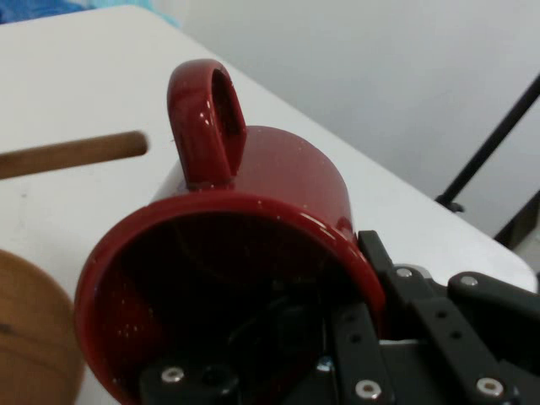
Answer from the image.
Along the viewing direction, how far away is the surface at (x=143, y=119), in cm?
The range from the camera to the surface at (x=143, y=119) is 48.5 cm.
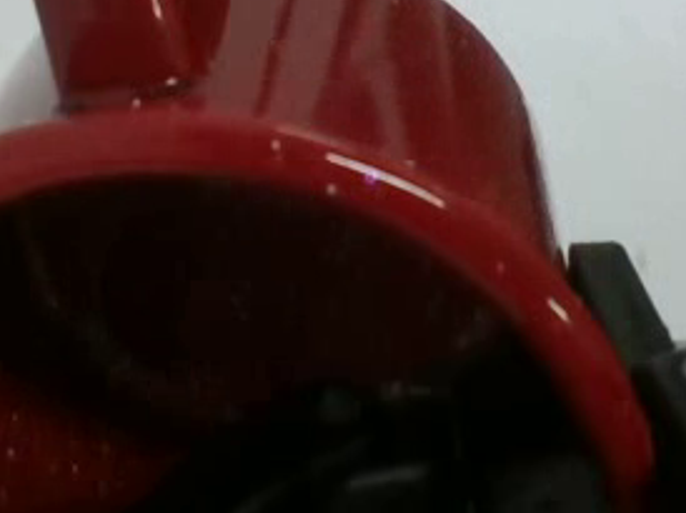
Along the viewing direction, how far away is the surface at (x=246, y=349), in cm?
The range from the camera to the surface at (x=246, y=349) is 22.2 cm.
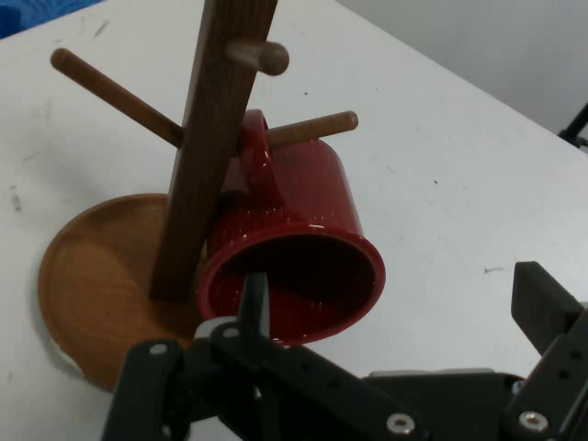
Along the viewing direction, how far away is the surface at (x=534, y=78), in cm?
The range from the camera to the surface at (x=534, y=78) is 105.4 cm.
